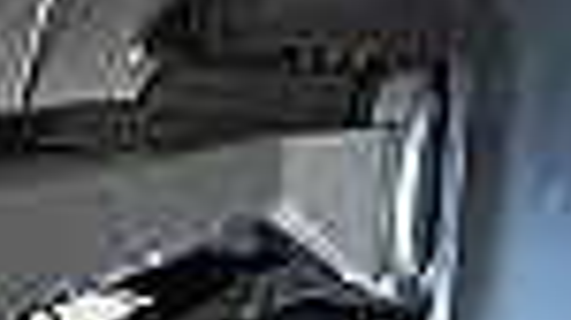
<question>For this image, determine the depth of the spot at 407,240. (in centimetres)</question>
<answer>33.4 centimetres.</answer>
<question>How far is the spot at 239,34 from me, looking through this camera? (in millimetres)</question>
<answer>479 millimetres.</answer>
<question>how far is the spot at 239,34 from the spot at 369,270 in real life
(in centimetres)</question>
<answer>I get 22.7 centimetres.</answer>
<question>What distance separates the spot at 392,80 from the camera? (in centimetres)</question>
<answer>The spot at 392,80 sits about 34.2 centimetres away.</answer>
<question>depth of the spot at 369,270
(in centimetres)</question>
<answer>Roughly 31.8 centimetres.</answer>
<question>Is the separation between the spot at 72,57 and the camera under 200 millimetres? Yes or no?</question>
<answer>no</answer>
